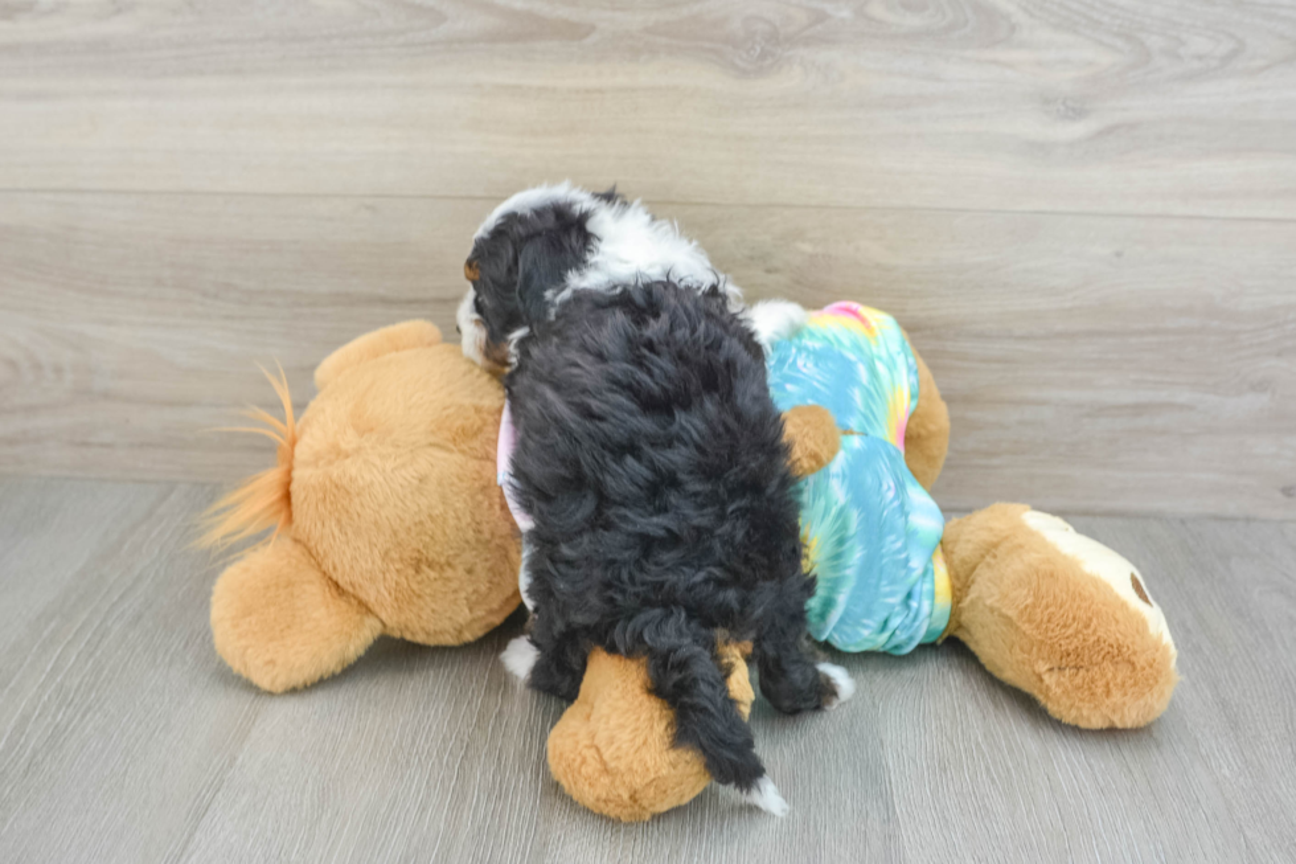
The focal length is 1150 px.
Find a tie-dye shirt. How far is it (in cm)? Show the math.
Pixel: (865, 486)
Endpoints: (836, 303), (891, 652)
Size in the image = sqrt((891 - 836)^2 + (652 - 303)^2) = 353 px
Actual size ≈ 17.7 cm
Distance = focal length * actual size / size in the image = 1150 * 17.7 / 353 = 57.7 cm
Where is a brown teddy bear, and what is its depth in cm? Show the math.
Pixel: (456, 549)
Endpoints: (212, 516), (1144, 589)
Size in the image = sqrt((1144 - 212)^2 + (589 - 516)^2) = 935 px
Actual size ≈ 46.4 cm
Distance = focal length * actual size / size in the image = 1150 * 46.4 / 935 = 57.1 cm
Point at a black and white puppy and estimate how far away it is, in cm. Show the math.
Pixel: (644, 465)
Endpoints: (549, 189), (766, 809)
Size in the image = sqrt((766 - 549)^2 + (809 - 189)^2) = 657 px
Actual size ≈ 28.0 cm
Distance = focal length * actual size / size in the image = 1150 * 28.0 / 657 = 49.0 cm
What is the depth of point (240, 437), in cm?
75.3
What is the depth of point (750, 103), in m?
0.634
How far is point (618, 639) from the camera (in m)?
0.484
